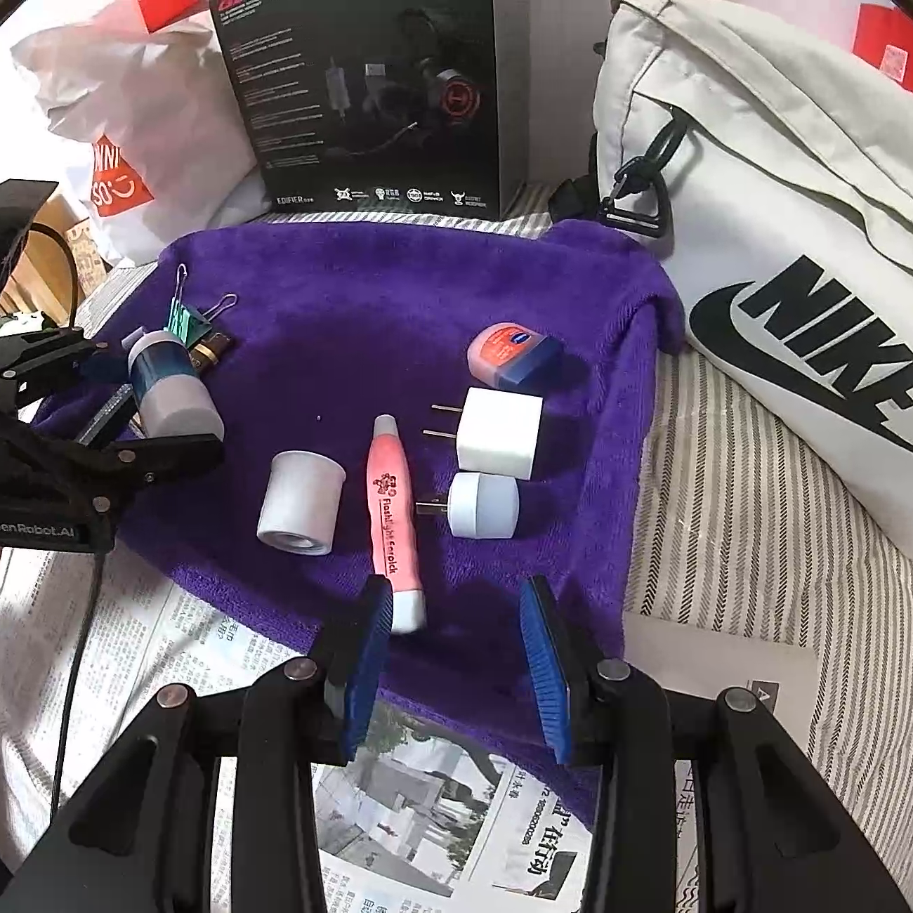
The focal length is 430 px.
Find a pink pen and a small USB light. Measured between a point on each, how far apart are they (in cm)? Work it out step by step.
Pink pen: at (392, 513), depth ≈ 15.3 cm
Small USB light: at (483, 506), depth ≈ 14.2 cm
Offset in the image plane ≈ 3.2 cm
Depth offset = 15.3 - 14.2 = 1.1 cm
Straight-line distance = sqrt(offset in the image plane^2 + depth offset^2) = sqrt(3.2^2 + 1.1^2) = 3.4 cm
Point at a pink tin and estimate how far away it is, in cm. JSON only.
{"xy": [511, 352], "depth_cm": 17.6}
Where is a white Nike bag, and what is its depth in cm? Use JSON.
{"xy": [799, 281], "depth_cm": 11.7}
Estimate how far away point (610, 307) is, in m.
0.184
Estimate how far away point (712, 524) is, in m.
0.159
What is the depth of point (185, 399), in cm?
15.1
